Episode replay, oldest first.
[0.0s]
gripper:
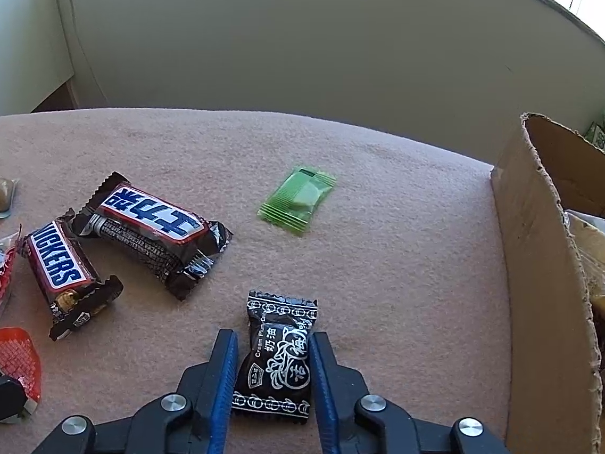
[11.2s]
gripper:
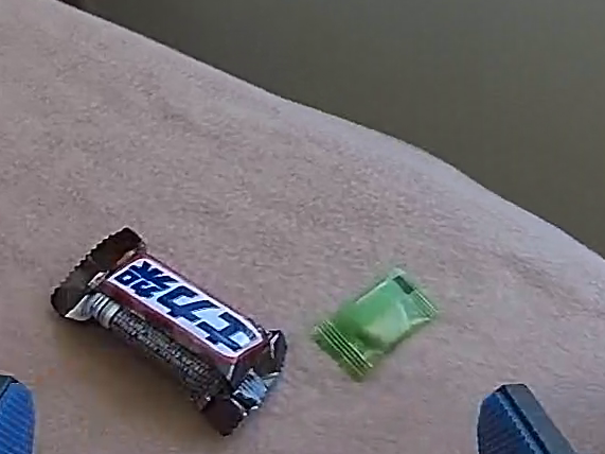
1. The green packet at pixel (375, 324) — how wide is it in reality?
~23 millimeters
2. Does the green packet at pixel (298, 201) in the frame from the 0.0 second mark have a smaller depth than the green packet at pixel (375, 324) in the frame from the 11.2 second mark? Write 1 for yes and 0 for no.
1
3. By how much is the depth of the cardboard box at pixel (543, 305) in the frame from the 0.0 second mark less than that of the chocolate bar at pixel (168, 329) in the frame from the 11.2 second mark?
107 millimeters
